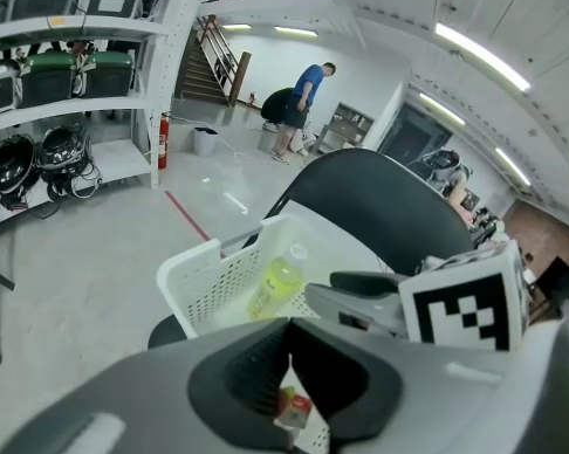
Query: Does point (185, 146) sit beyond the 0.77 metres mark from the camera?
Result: yes
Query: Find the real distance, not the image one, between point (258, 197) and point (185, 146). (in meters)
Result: It comes to 1.03 metres.
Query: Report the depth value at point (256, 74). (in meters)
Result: It's roughly 4.00 metres from the lens.
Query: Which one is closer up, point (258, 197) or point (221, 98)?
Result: Point (258, 197) is closest.
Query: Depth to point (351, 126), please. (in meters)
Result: That's 3.36 metres.
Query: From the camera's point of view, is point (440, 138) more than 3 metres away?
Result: yes
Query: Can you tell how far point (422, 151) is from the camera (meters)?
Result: I'd estimate 4.52 metres.
